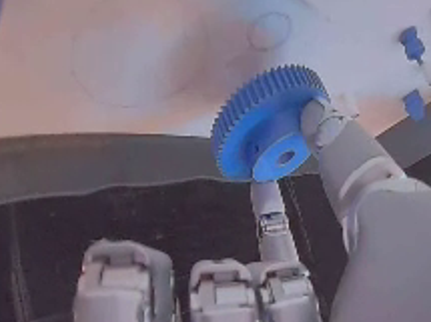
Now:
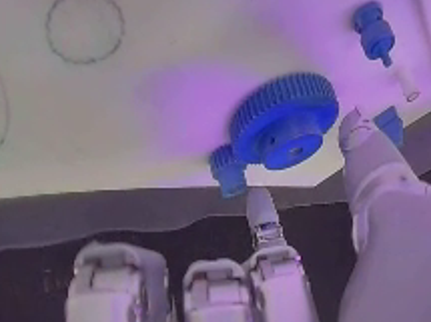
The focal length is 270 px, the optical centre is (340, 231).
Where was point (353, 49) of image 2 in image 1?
[396, 53]
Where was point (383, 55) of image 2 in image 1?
[417, 57]
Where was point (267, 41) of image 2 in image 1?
[351, 48]
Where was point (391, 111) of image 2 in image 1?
[415, 92]
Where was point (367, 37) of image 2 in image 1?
[409, 47]
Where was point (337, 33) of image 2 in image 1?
[386, 45]
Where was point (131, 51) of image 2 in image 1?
[282, 47]
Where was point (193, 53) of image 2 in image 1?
[312, 52]
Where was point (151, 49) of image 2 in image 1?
[293, 47]
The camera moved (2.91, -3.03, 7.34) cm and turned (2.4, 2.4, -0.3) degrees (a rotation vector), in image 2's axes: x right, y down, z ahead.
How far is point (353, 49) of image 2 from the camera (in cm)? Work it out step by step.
Match in image 1: (396, 53)
Lens distortion: too large to triangulate
Depth by eye ~ 12.0 cm
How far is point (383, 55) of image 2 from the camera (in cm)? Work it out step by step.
Match in image 1: (417, 57)
Lens distortion: too large to triangulate
Depth by eye ~ 10.0 cm
